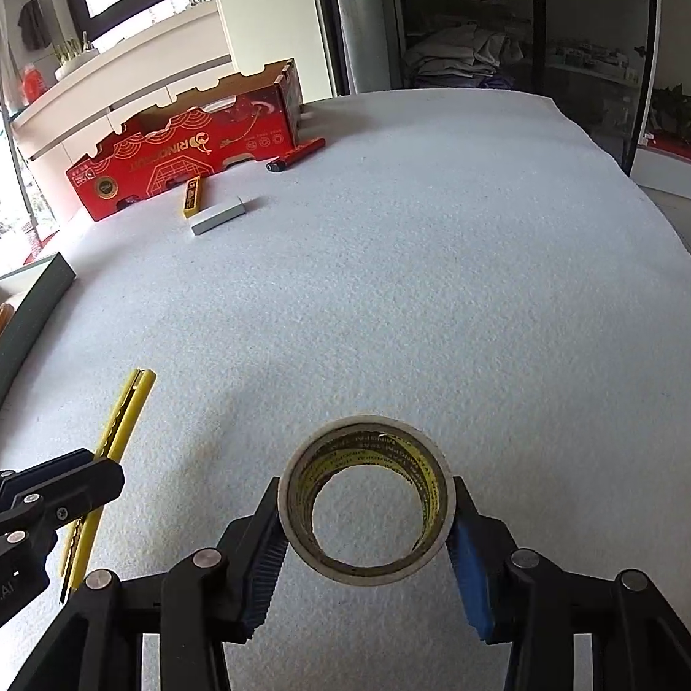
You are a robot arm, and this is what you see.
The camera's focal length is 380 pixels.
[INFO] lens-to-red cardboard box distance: 31 centimetres
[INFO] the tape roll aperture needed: 5 centimetres
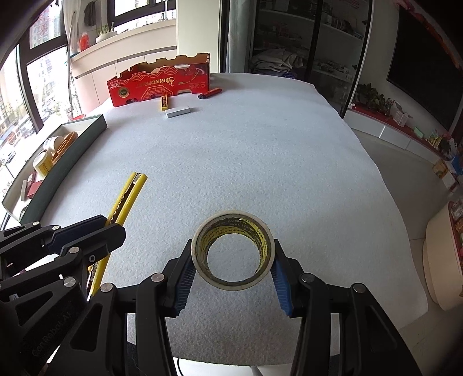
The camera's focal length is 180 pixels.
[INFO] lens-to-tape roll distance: 11 centimetres
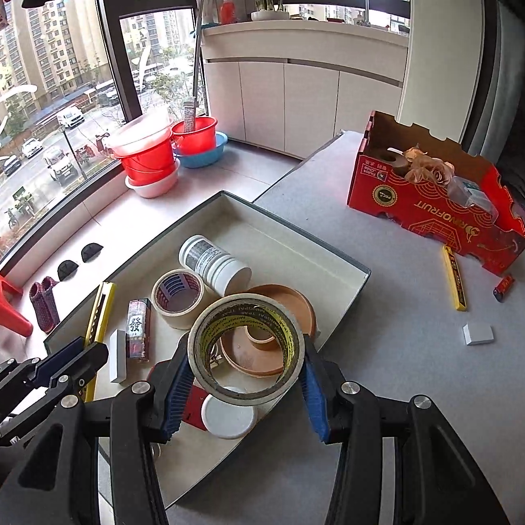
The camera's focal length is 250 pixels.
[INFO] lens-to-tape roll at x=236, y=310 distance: 11 centimetres
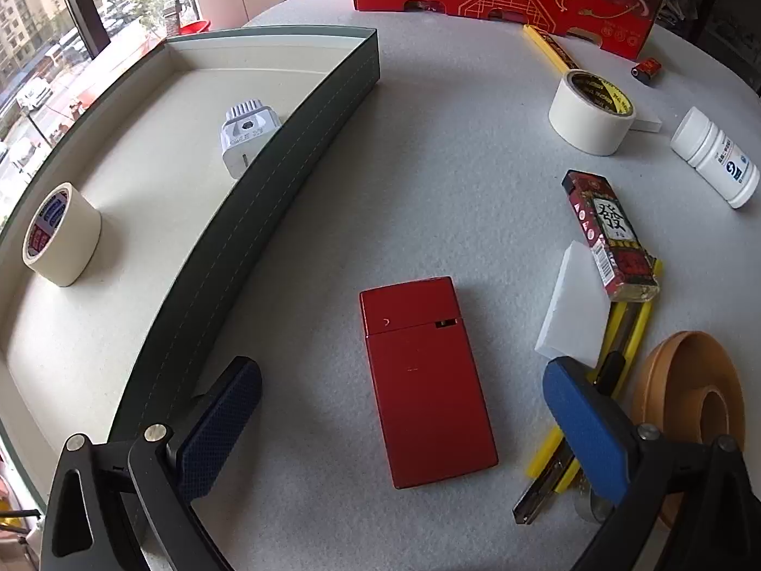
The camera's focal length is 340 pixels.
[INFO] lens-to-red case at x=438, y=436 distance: 9 centimetres
